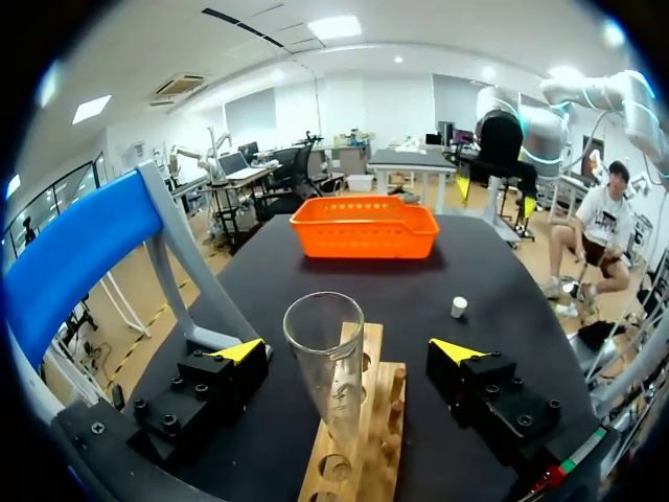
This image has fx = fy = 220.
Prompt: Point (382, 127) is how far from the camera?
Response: 423.7 cm.

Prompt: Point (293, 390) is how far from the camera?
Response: 22.9 cm.

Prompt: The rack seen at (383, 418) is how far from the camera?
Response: 18.0 cm.

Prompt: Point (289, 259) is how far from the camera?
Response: 47.1 cm.

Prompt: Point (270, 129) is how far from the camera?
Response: 469.2 cm.

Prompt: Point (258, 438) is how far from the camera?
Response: 17.2 cm.

